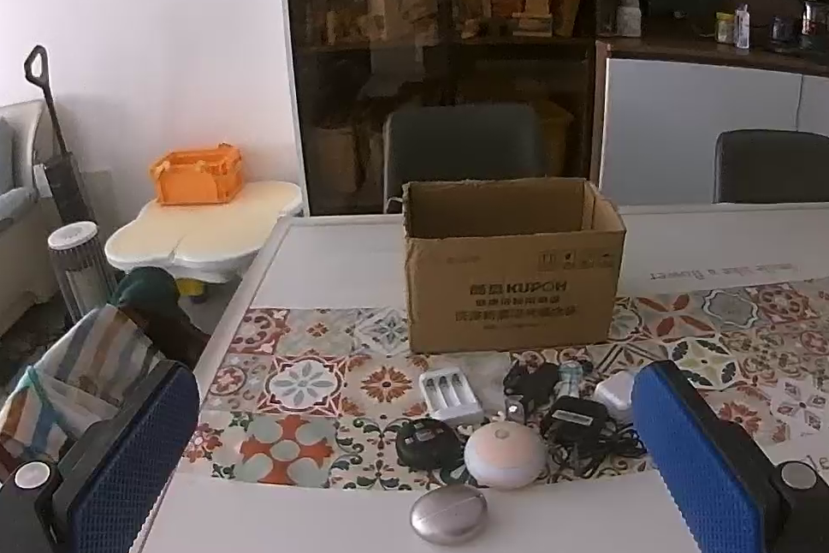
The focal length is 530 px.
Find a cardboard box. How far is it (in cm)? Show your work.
Pixel: (508, 264)
Edges: (406, 268), (620, 260)
Size in the image = sqrt((620 - 406)^2 + (268 - 260)^2) = 214 px
Actual size: about 22.3 cm
Depth = focal length * actual size / size in the image = 530 * 22.3 / 214 = 55.2 cm
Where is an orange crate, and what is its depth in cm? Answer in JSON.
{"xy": [186, 175], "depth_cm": 163.4}
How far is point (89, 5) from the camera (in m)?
1.62
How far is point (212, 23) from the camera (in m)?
1.66
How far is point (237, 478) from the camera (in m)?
0.42
